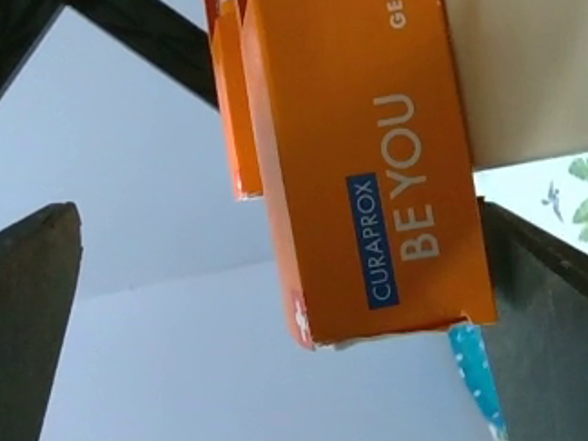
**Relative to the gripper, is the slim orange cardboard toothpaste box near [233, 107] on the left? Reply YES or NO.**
YES

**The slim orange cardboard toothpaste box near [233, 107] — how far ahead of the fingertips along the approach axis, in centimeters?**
About 8.8 cm

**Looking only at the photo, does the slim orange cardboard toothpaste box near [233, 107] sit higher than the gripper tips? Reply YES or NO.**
YES

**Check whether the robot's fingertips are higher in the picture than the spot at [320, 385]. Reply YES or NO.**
YES

